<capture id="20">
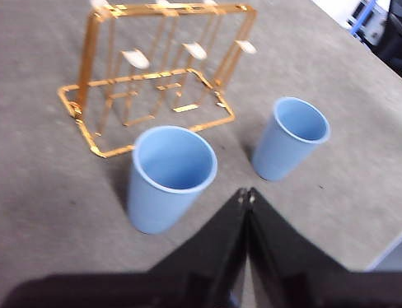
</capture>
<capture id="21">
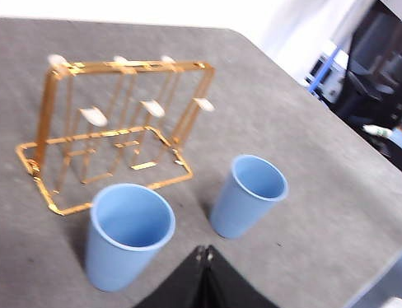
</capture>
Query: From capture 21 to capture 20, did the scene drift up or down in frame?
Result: Up
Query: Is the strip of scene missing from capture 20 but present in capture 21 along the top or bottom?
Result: Top
